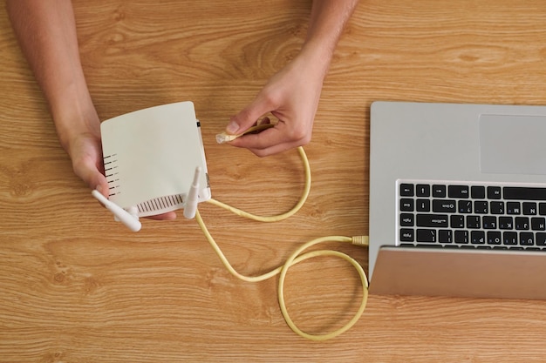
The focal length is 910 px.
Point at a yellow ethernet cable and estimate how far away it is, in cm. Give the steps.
Location: (296, 252)
Edges: (216, 136), (349, 327)
Apparent size = sqrt((349 - 216)**2 + (327 - 136)**2) = 233 px
Actual size ~ 26.0 cm
Depth = focal length * actual size / apparent size = 910 * 26.0 / 233 = 101.5 cm
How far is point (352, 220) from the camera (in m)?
1.03
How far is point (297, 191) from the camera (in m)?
1.04
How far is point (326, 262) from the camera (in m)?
1.02
